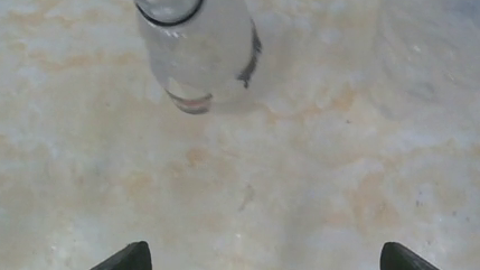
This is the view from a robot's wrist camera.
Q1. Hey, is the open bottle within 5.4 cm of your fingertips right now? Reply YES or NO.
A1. NO.

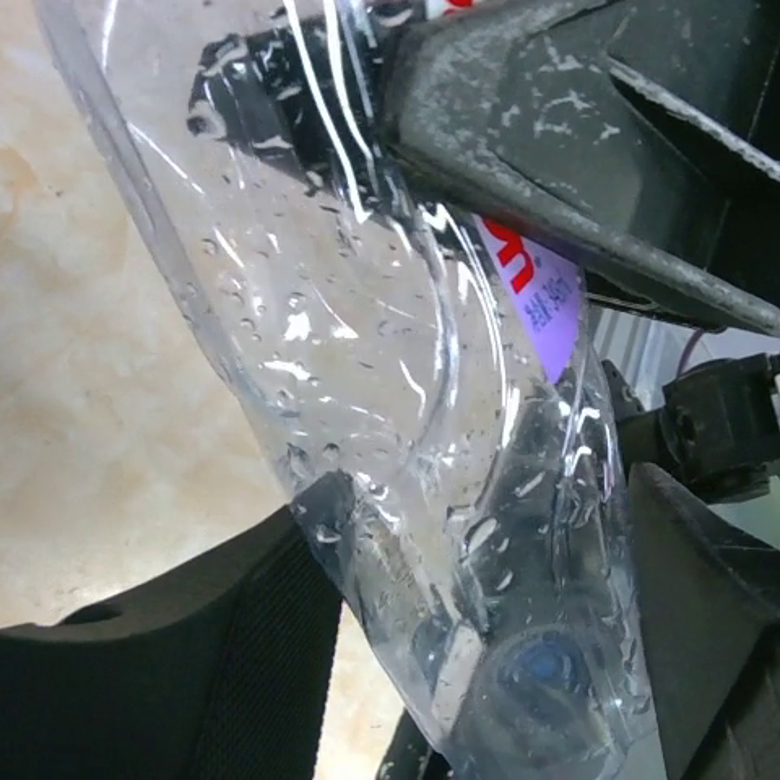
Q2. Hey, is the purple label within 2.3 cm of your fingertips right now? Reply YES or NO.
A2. NO.

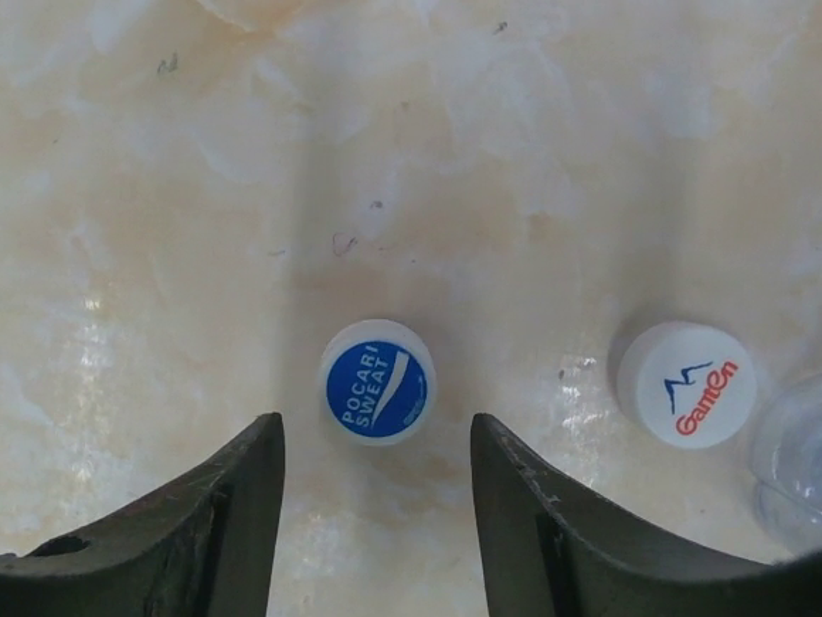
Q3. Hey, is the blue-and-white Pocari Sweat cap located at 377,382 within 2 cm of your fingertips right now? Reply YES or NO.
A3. YES.

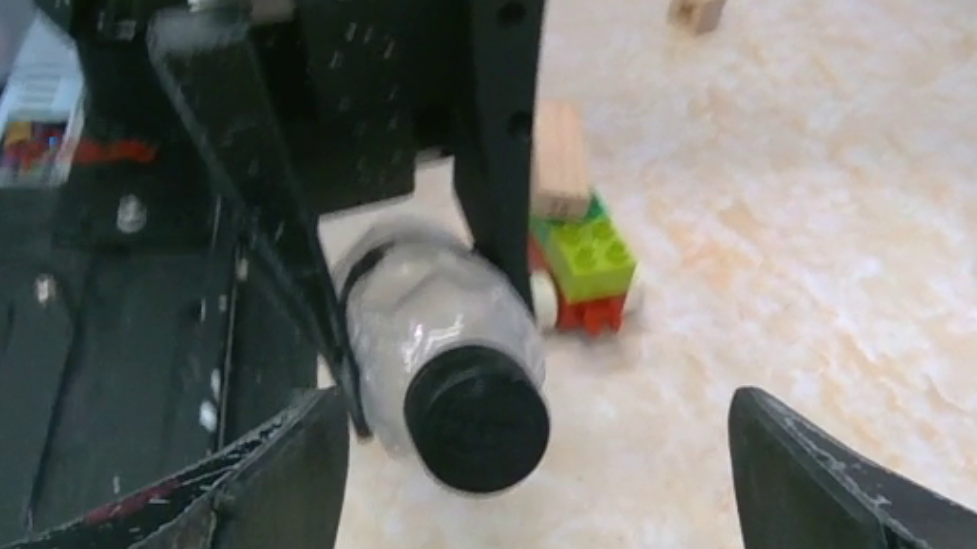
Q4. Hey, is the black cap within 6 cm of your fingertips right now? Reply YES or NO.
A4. YES.

